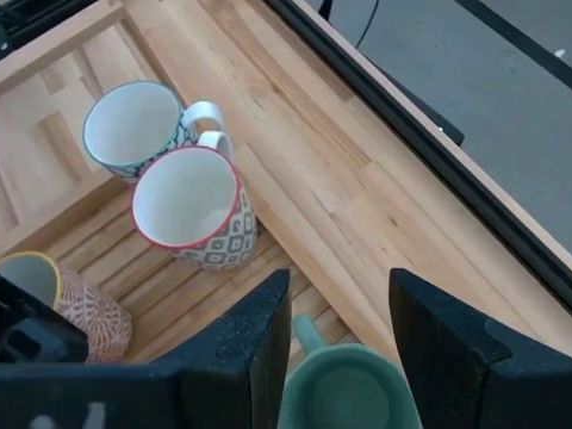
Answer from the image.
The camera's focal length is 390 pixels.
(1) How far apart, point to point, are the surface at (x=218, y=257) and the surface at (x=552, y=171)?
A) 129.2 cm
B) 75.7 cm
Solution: A) 129.2 cm
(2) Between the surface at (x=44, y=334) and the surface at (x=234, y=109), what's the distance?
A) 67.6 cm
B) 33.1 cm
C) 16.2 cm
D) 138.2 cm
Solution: B) 33.1 cm
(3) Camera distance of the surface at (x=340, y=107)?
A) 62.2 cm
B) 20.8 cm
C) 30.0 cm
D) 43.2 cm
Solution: D) 43.2 cm
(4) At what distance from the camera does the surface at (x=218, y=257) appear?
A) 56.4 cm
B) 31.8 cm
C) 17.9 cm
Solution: B) 31.8 cm
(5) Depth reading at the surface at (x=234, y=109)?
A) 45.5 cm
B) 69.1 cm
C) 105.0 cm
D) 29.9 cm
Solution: A) 45.5 cm
